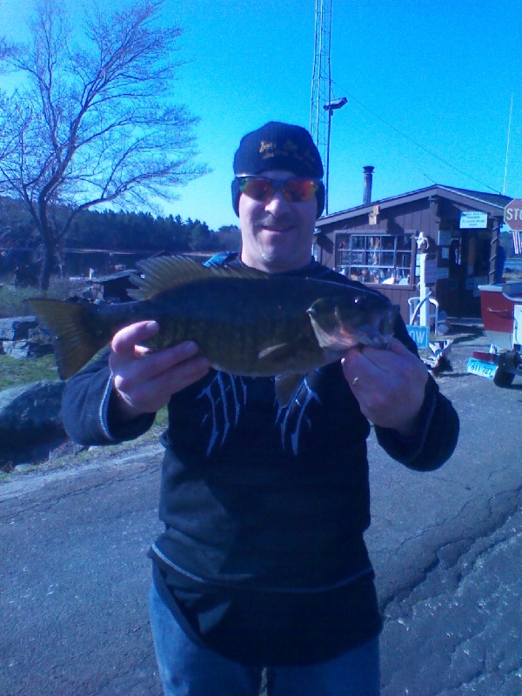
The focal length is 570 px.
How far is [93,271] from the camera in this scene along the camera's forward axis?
31.5 m

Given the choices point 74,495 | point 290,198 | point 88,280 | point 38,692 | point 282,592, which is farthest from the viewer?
point 88,280

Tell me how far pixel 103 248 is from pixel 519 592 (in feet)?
131

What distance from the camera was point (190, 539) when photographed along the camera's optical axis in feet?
5.87

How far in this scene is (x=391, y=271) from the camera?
645 inches

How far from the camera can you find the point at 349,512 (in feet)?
5.84

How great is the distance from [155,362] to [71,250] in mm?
35000

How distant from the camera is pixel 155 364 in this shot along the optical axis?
1652 millimetres

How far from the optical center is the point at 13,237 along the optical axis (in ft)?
88.6

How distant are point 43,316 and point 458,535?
3549 millimetres

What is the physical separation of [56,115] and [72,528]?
19105 millimetres

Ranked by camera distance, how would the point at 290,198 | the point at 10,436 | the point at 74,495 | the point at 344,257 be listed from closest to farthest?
the point at 290,198, the point at 74,495, the point at 10,436, the point at 344,257

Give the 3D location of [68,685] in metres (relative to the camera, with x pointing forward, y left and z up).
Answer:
(2.73, 0.92, -1.61)

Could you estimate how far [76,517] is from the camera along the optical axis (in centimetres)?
426

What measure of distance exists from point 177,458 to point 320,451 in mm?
460

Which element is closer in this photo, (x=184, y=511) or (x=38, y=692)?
(x=184, y=511)

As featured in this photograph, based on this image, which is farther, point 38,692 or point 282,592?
point 38,692

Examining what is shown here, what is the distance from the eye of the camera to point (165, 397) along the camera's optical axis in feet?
5.63

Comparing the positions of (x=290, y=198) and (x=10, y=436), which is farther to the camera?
(x=10, y=436)

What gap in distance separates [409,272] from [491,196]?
4.49 m

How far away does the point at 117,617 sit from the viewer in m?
3.22

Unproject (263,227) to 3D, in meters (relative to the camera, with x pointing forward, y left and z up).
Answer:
(2.03, -0.01, 0.43)

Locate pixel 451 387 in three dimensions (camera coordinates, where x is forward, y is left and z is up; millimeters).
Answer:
(8938, -2974, -616)
